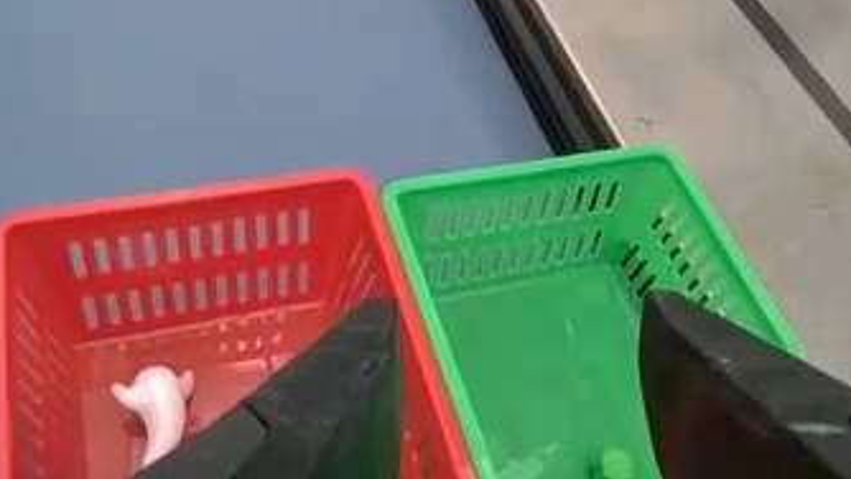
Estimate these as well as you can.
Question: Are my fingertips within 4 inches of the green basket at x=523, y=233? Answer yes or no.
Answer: No.

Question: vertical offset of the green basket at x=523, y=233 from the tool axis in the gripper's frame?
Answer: Down: 2.4 inches.

